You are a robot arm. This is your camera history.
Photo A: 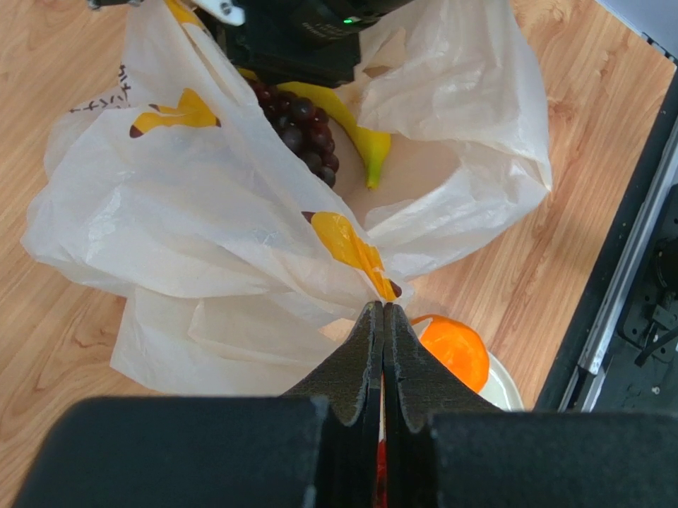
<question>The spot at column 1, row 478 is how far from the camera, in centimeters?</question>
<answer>Depth: 34.4 centimetres.</answer>
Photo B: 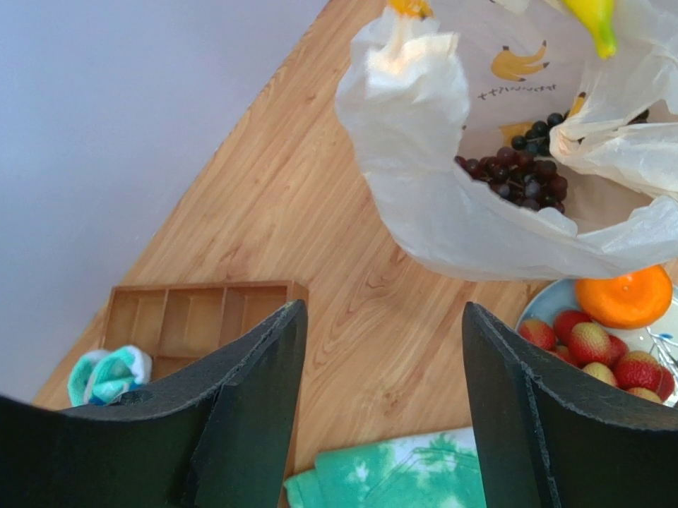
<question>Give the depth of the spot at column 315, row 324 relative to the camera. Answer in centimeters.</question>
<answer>About 56.9 centimetres.</answer>
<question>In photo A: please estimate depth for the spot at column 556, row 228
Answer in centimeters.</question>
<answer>Somewhere near 45.5 centimetres.</answer>
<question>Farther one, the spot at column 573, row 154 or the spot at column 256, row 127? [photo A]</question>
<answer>The spot at column 573, row 154 is the more distant one.</answer>
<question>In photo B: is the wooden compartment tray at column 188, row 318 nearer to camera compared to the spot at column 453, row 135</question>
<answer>no</answer>
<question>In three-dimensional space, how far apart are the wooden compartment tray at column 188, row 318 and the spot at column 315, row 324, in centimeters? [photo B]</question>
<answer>The distance is about 18.0 centimetres.</answer>
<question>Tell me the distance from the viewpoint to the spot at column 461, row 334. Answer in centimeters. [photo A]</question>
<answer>That's 35.6 centimetres.</answer>
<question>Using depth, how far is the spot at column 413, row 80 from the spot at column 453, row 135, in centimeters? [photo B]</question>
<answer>Approximately 4.2 centimetres.</answer>
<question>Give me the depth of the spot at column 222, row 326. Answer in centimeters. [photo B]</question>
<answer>I'd estimate 56.7 centimetres.</answer>
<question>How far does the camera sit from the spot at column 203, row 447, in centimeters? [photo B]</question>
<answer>The camera is 6.9 centimetres from the spot at column 203, row 447.</answer>
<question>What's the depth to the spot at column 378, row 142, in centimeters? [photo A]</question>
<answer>Around 39.4 centimetres.</answer>
